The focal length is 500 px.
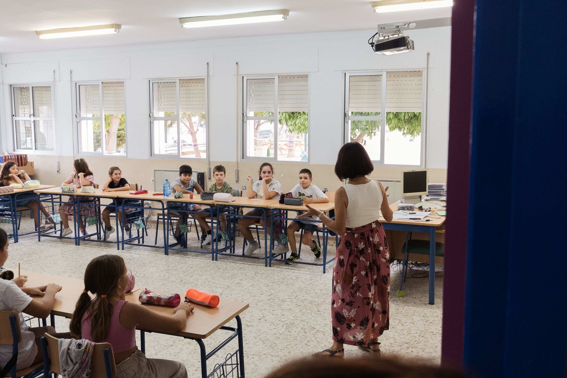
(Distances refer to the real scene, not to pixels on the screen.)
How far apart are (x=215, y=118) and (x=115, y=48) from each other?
243 cm

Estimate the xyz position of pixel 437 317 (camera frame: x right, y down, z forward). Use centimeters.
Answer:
(139, 117, 456)

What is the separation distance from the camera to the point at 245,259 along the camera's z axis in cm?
664

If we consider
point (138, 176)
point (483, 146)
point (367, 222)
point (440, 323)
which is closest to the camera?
point (483, 146)

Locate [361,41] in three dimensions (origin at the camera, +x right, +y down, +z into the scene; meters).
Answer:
(1.15, -2.18, 7.43)

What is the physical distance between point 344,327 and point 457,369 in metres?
3.28

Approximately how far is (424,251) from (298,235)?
103 inches

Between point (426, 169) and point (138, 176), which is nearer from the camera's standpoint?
point (426, 169)

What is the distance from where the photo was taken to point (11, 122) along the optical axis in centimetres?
1041

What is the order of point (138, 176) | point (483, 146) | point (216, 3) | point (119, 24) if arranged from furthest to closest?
point (138, 176) > point (119, 24) > point (216, 3) > point (483, 146)

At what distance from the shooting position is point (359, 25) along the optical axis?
281 inches

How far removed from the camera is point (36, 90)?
10173 mm

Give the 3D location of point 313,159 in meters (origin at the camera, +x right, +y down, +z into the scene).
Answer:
(0.47, -0.46, 7.95)

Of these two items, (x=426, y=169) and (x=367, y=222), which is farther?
(x=426, y=169)

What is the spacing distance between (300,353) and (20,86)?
915 centimetres

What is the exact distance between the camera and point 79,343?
7.50 feet

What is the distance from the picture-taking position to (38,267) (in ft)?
20.4

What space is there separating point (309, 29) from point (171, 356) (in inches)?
206

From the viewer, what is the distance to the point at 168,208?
6836 mm

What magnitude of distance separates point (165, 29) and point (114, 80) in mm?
2243

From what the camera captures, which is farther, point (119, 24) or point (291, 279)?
point (119, 24)

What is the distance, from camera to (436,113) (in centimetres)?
717

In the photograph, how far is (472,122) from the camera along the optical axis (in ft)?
1.99
